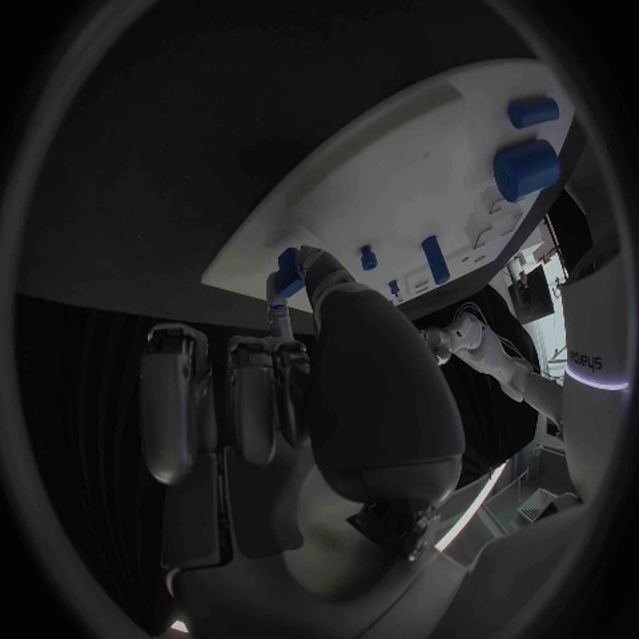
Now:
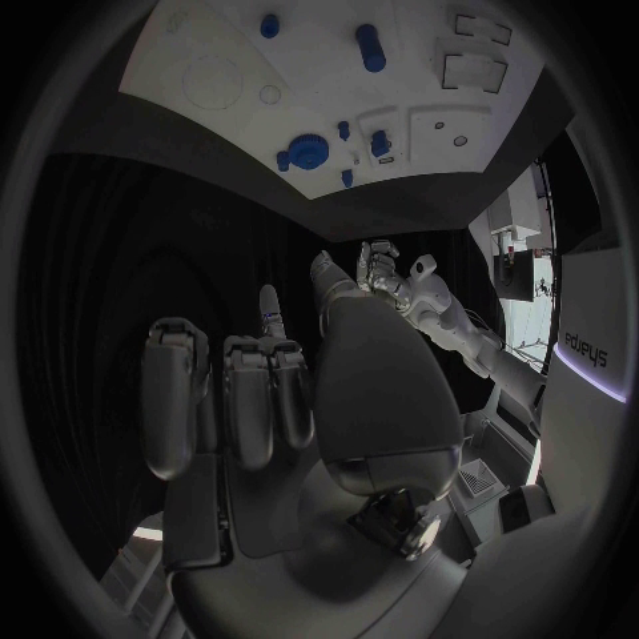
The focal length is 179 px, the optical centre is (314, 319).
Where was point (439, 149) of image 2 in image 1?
[463, 267]
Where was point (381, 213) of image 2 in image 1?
[410, 312]
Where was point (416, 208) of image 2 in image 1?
[440, 298]
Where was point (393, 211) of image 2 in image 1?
[421, 307]
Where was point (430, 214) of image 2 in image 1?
[452, 297]
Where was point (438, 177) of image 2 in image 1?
[459, 277]
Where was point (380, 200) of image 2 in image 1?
[411, 306]
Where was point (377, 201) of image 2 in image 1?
[408, 308]
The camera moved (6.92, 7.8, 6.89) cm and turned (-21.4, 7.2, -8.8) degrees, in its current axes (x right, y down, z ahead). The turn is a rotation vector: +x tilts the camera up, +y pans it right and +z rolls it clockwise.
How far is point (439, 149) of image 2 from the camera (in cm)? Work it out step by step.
Same point in image 1: (463, 267)
Lens distortion: too large to triangulate
Estimated depth ≈ 19.0 cm
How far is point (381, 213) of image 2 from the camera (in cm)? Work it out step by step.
Same point in image 1: (410, 312)
Lens distortion: too large to triangulate
Estimated depth ≈ 49.9 cm
